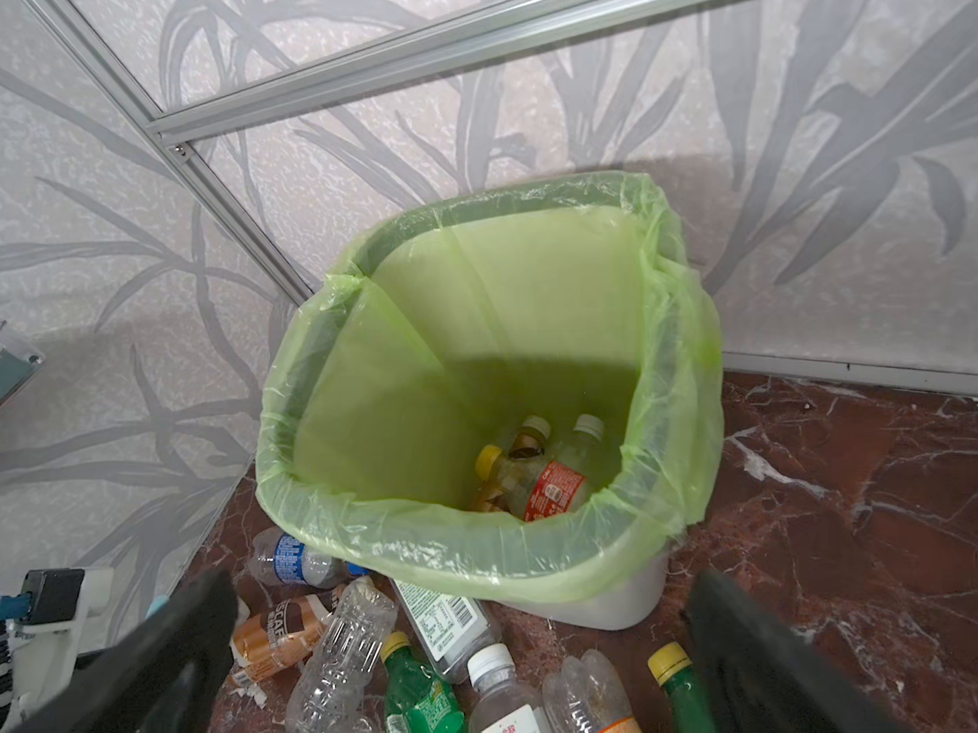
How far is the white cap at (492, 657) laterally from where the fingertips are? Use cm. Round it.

Maybe 4 centimetres to the right.

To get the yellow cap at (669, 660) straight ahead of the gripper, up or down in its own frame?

In the gripper frame, pointing straight at the yellow cap at (669, 660) requires the gripper to move down.

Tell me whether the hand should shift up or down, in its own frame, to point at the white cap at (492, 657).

In the tool frame, pointing straight at the white cap at (492, 657) requires the gripper to move down.

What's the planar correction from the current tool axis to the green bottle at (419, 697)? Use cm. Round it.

The in-plane displacement from the gripper axis to the green bottle at (419, 697) amounts to 3 centimetres to the left and 38 centimetres down.

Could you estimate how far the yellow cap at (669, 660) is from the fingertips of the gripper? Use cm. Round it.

36 centimetres, roughly.

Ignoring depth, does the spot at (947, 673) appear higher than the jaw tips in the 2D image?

No.

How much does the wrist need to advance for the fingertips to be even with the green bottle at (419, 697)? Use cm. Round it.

17 centimetres more.

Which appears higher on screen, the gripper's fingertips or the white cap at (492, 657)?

The gripper's fingertips are higher in the photo.

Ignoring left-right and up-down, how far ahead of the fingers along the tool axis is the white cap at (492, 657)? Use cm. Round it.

The white cap at (492, 657): 18 centimetres.

